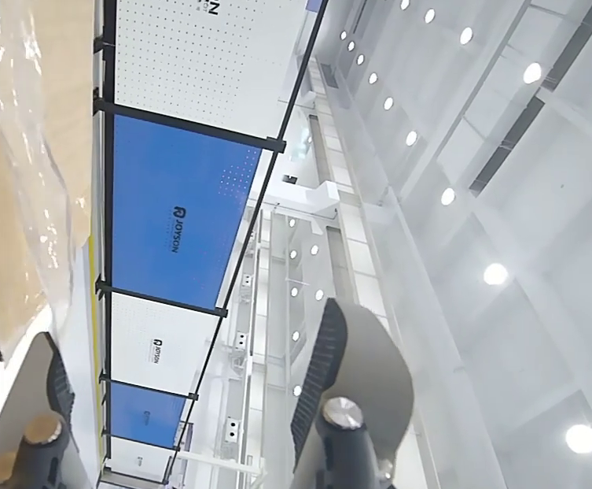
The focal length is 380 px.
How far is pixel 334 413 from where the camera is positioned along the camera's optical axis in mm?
78

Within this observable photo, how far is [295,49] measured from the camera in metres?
2.136

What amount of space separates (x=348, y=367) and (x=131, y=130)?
2558mm

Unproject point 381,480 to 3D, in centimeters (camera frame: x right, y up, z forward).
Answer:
(1.7, -4.6, 7.2)

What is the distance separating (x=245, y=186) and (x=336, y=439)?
98.37 inches

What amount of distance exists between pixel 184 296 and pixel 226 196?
3.333 feet

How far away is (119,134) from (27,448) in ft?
8.514

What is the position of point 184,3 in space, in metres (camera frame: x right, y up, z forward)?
(-0.557, 1.207, 1.985)

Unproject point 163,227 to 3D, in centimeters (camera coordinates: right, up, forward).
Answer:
(-96.6, 10.7, 269.0)

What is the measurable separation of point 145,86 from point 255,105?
64.6cm

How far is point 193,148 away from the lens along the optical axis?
7.812 ft

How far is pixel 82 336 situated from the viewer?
276.3 centimetres

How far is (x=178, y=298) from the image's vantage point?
120.56 inches

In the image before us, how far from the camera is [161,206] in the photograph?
2.600 meters

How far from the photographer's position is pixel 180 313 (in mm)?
3144

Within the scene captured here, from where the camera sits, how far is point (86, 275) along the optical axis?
258.8 centimetres

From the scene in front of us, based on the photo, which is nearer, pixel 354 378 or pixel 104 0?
pixel 354 378

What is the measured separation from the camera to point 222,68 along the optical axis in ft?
7.063

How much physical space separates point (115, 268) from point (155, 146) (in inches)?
45.15
